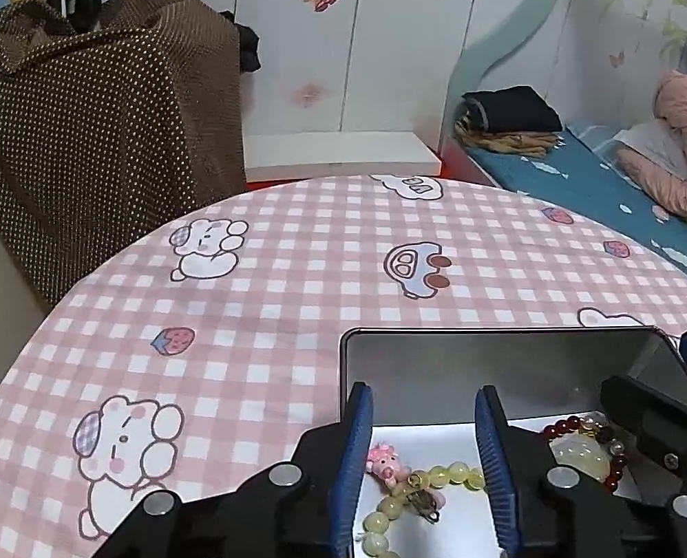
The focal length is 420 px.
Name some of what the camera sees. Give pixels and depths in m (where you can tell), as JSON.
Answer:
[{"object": "pink checked round table", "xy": [286, 288], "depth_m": 0.272}, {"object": "open metal tin", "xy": [492, 371], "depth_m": 0.164}, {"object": "brown dotted cloth", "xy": [100, 123], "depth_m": 0.582}, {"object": "pink charm", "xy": [385, 460], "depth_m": 0.170}, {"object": "yellow-green bead bracelet", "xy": [392, 512]}]

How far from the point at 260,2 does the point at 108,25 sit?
48.7 cm

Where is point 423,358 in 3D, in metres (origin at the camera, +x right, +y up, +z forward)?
(0.030, -0.031, 0.158)

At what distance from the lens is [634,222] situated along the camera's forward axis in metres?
0.970

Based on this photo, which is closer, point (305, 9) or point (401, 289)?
point (401, 289)

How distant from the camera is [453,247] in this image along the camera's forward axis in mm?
316

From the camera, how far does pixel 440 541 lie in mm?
144

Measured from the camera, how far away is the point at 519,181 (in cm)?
109.0

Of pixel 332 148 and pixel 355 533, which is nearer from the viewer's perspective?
pixel 355 533

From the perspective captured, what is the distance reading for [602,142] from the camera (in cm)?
135.1

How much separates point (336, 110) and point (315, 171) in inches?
12.40

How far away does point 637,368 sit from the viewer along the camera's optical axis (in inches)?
6.36

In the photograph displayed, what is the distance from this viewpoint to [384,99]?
139.5 centimetres

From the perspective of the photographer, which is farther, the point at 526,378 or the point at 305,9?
the point at 305,9

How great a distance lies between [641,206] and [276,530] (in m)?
1.392

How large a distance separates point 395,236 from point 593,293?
0.522ft

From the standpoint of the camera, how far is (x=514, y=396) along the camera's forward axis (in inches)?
6.94

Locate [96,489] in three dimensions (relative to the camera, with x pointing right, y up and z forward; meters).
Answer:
(-0.122, -0.095, 0.156)
